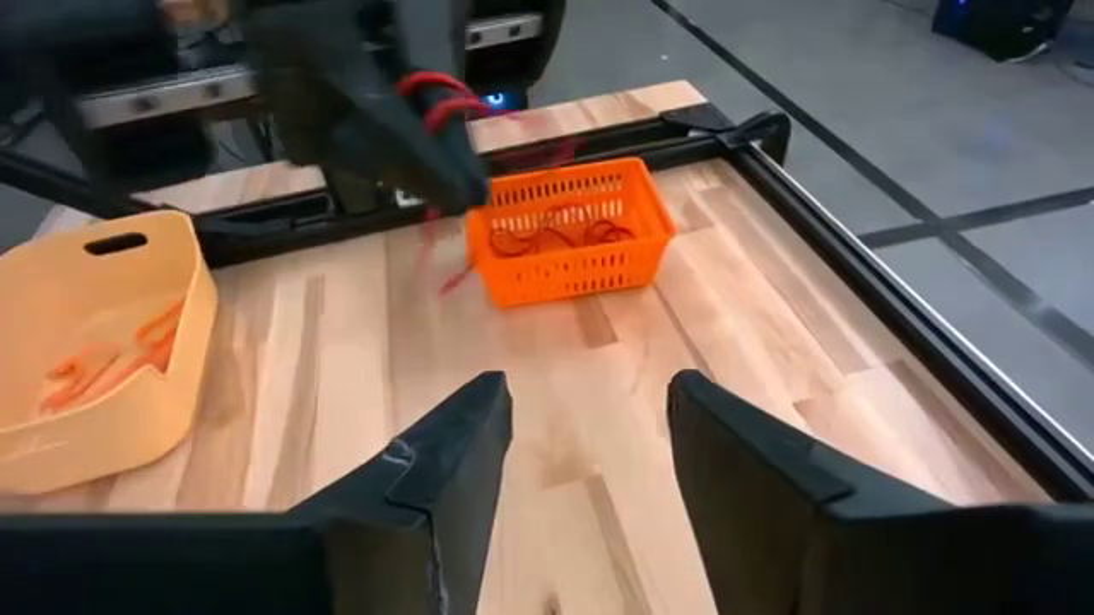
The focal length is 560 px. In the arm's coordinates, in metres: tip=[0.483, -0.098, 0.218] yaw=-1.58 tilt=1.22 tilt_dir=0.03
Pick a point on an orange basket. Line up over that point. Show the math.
Orange basket: pixel (571, 197)
Where the gripper would land: below the image
Offset right in the image ≈ -0.005 m
Offset up in the image ≈ 0.363 m
Image right, in the arm's axes = (cos(yaw), sin(yaw)) = (cos(-1.58), sin(-1.58)) = (-0.009, -1.000)
Image up, in the arm's axes = (-sin(yaw), cos(yaw)) = (1.000, -0.009)
Move = offset right * image right + offset up * image up = -0.005 * (-0.009, -1.000) + 0.363 * (1.000, -0.009) = (0.363, 0.002) m
Target = tip + move = (0.483, -0.098) + (0.363, 0.002) = (0.846, -0.096) m
Distance to move = sqrt(0.363^2 + 0.002^2) = 0.363 m
Already lined up (within 0.02 m)? 0.363 >= 0.02, so no
